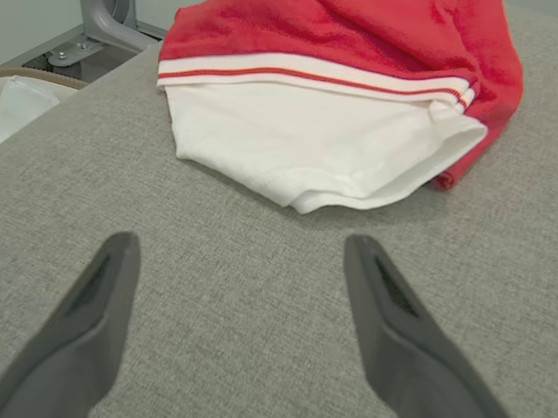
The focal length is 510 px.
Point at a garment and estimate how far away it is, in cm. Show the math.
Pixel: (338, 74)
Edges: (169, 104), (516, 55)
Apparent span = √((516 - 169)² + (104 - 55)²) = 350 px
Actual span ≈ 18.6 cm
Distance = focal length · actual span / apparent span = 510 · 18.6 / 350 = 27.1 cm
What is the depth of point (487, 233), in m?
0.212
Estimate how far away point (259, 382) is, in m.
0.171
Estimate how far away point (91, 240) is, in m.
0.207
